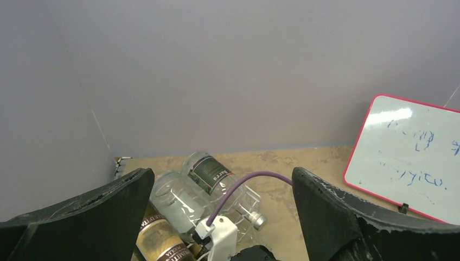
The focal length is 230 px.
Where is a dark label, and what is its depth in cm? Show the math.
Position in the image: (208, 172)
Edge pixels: (199, 185), (219, 162)
Apparent size = sqrt((219 - 199)**2 + (185 - 162)**2) = 30 px
True size ~ 7.0 cm
Depth = focal length * true size / apparent size = 230 * 7.0 / 30 = 53.7 cm
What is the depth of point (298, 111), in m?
0.78
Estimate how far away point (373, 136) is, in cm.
70.6
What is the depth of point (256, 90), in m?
0.72
